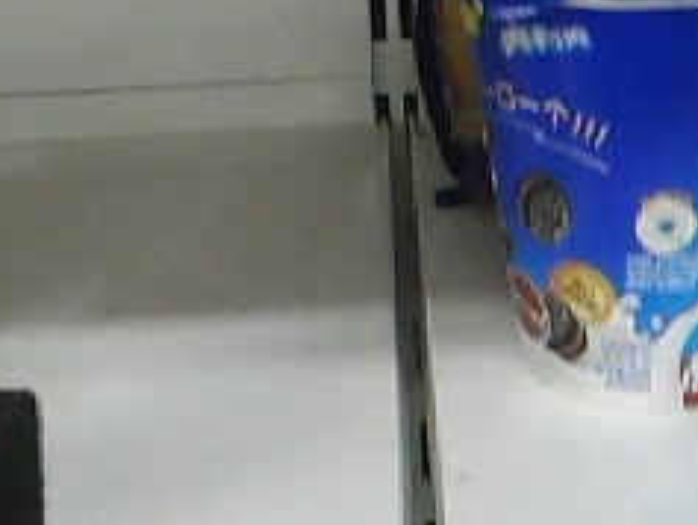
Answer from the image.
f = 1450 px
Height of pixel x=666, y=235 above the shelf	4.8 centimetres
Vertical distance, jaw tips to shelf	11.6 centimetres
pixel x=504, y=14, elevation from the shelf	10.0 centimetres
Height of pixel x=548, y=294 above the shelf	2.8 centimetres
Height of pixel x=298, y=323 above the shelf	0.0 centimetres
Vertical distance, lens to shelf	18.4 centimetres
